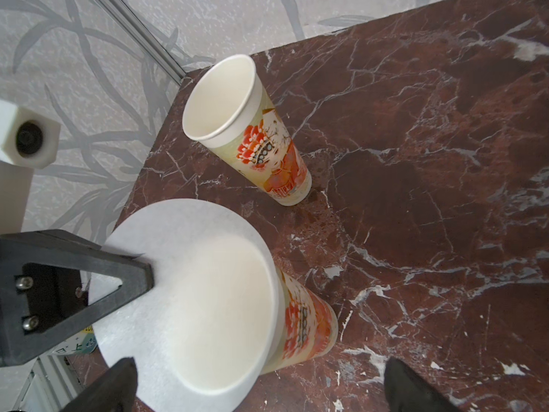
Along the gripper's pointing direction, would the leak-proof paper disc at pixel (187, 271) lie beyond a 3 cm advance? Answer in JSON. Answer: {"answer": true}
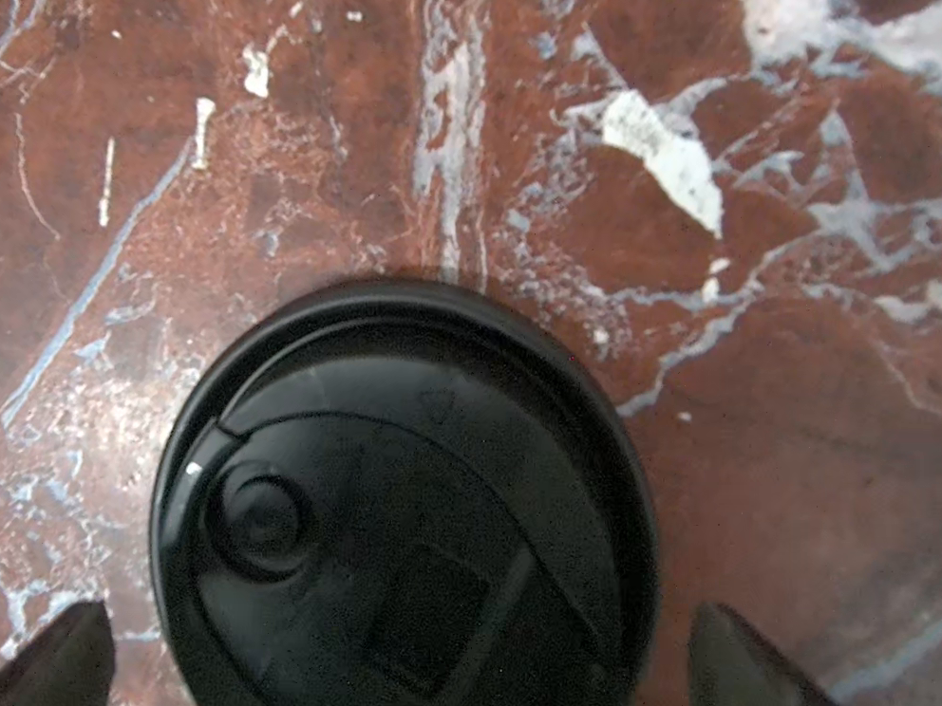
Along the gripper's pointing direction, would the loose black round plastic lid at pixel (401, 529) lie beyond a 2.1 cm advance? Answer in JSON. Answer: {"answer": false}
